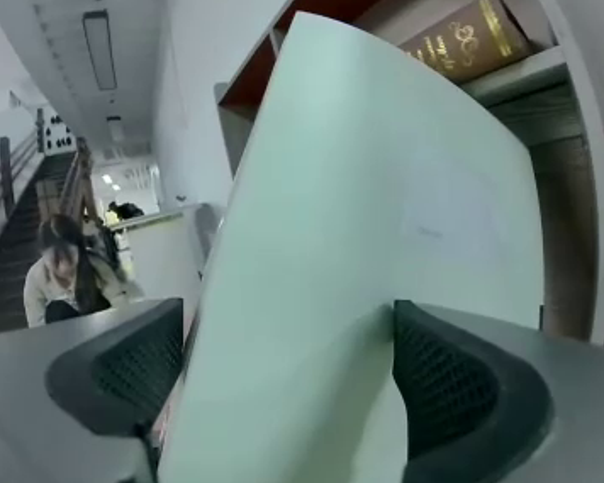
Prompt: Pixel (197, 397) vs pixel (141, 66): is the first one farther from the camera? Return a boolean.
Response: False

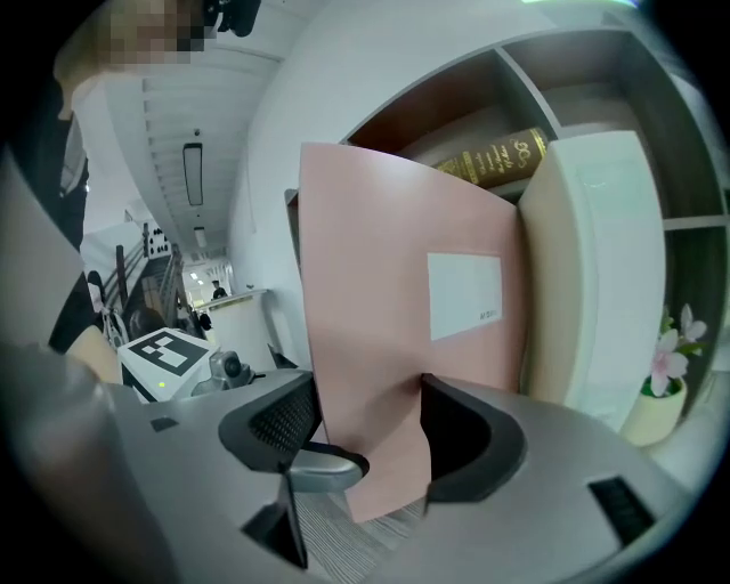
Prompt: Pixel (238, 404) vs pixel (472, 167): is the first one farther from the camera? Return a boolean.
Response: False

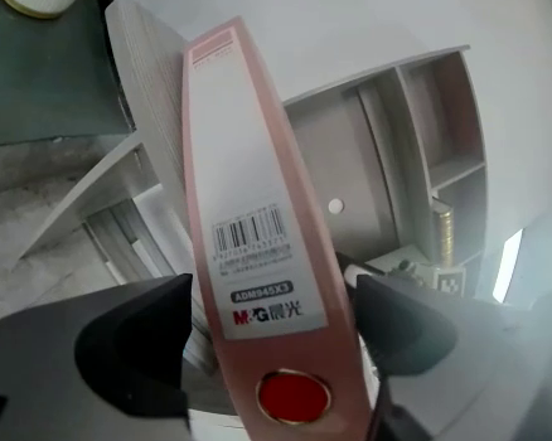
Prompt: Pixel (304, 66) vs pixel (173, 124): is the first one farther from the camera? Return a boolean.
Response: True

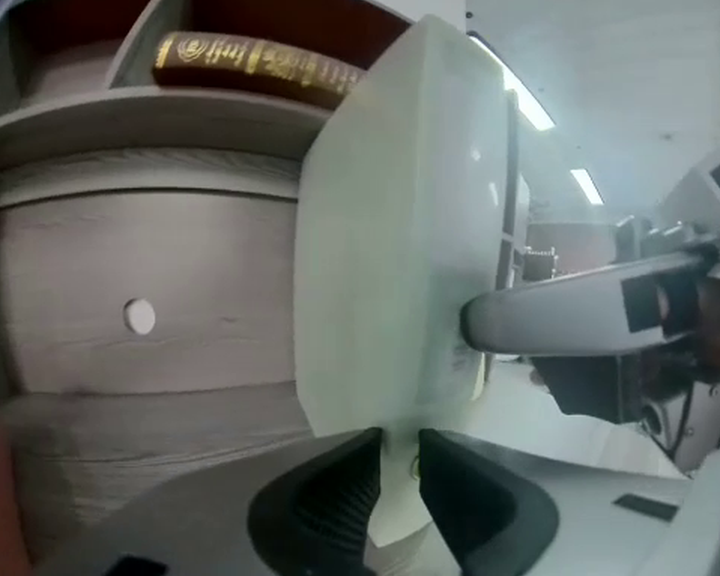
Prompt: Pixel (277, 313) vs pixel (555, 328): is the first one farther from the camera? Return a boolean.
Response: True

